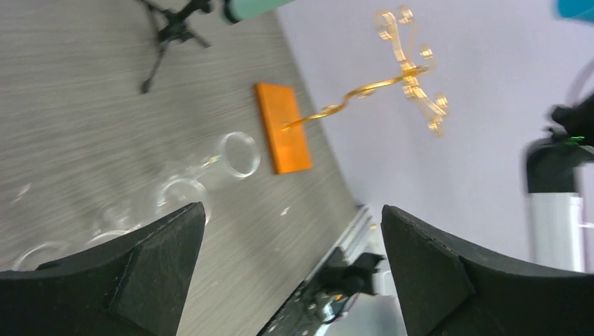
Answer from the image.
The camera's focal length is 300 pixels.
pixel (29,103) range from camera: 375 mm
pixel (491,97) distance from lens: 679 mm
viewer distance to pixel (298,285): 656 mm
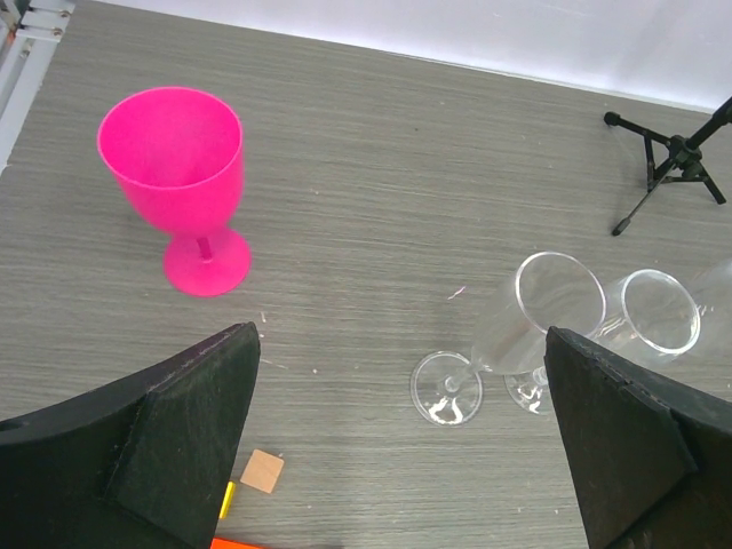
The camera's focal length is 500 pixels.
pixel (539,331) range from camera: 246 mm
pixel (705,285) distance from lens: 350 mm
viewer distance to pixel (427,301): 479 mm
